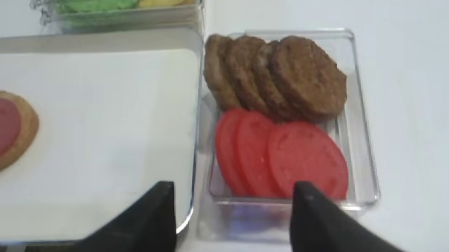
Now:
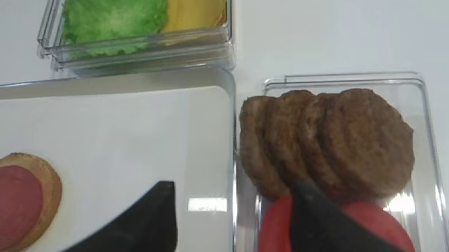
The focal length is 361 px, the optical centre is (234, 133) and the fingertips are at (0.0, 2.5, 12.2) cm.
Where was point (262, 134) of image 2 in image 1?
[223, 60]
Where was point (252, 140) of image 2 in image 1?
[214, 59]
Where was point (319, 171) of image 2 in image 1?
[268, 90]
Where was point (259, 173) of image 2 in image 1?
[219, 85]
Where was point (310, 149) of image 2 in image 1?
[262, 73]
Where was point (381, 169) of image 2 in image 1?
[319, 96]
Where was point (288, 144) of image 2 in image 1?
[244, 68]
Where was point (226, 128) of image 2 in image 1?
[192, 81]
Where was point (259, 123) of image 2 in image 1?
[221, 51]
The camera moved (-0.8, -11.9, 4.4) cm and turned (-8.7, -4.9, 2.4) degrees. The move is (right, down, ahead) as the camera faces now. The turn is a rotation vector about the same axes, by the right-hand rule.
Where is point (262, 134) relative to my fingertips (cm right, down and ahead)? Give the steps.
In image 1: (223, 60)
Lens distortion: small
Without the rotation = (223, 60) rotated by (8.7, 4.9, -2.4) degrees = (250, 0)
Shift in y = 0 − 134 = -134 px
Pixels from centre = 0 − 133 = -133 px
Depth = (focal length × move down − pixels from centre × move ahead) / shift = (361 × (-11.9) − (-133) × 4.4) / (-134) = (-4295.9 − (-585.2)) / (-134) = -3710.7 / (-134) = 27.7 cm
Right of the camera = (x − centre x) × depth / focal length = (262 − 234) × 27.7 / 361 = 2.1 cm
Down from the camera = (y − centre y) × depth / focal length = (134 − 133) × 27.7 / 361 = 0.1 cm
From the fingertips = (right, down, depth) − fingertips = (2.1, 0.1, 27.7) − (0.0, 2.5, 12.2) = (2.1, -2.4, 15.5) cm
Between the fingers? no
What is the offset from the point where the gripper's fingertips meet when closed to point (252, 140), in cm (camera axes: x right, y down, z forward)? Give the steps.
In image 1: (214, 59)
Lens distortion: small
Without the rotation = (214, 59) rotated by (8.7, 4.9, -2.4) degrees = (240, 0)
Shift in y = 0 − 140 = -140 px
Pixels from centre = 0 − 133 = -133 px
Depth = (focal length × move down − pixels from centre × move ahead) / shift = (361 × (-11.9) − (-133) × 4.4) / (-140) = (-4295.9 − (-585.2)) / (-140) = -3710.7 / (-140) = 26.5 cm
Right of the camera = (x − centre x) × depth / focal length = (252 − 234) × 26.5 / 361 = 1.3 cm
Down from the camera = (y − centre y) × depth / focal length = (140 − 133) × 26.5 / 361 = 0.5 cm
From the fingertips = (right, down, depth) − fingertips = (1.3, 0.5, 26.5) − (0.0, 2.5, 12.2) = (1.3, -2.0, 14.3) cm
Between the fingers? no
